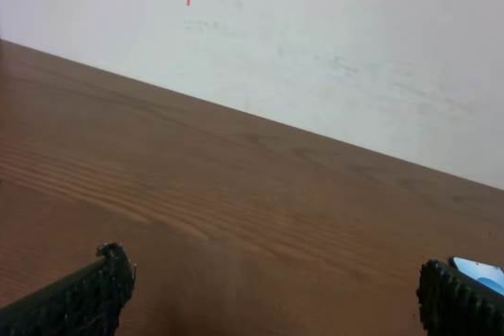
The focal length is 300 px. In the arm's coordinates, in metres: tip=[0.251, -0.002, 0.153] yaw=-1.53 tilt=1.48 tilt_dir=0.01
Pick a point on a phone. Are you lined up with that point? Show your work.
Phone: at (485, 273)
Where the gripper would land if it went straight down: below the image
Offset right in the image ≈ 0.323 m
Offset up in the image ≈ 0.191 m
Image right, in the arm's axes = (cos(yaw), sin(yaw)) = (cos(-1.53), sin(-1.53)) = (0.041, -0.999)
Image up, in the arm's axes = (-sin(yaw), cos(yaw)) = (0.999, 0.041)
Move = offset right · image right + offset up · image up = 0.323 · (0.041, -0.999) + 0.191 · (0.999, 0.041) = (0.204, -0.315) m
Goal = tip + move = (0.251, -0.002) + (0.204, -0.315) = (0.455, -0.317) m
Length of the move = √(0.204² + (-0.315)²) = 0.375 m
Lined up (within 0.02 m)? 0.375 ≥ 0.02, so no
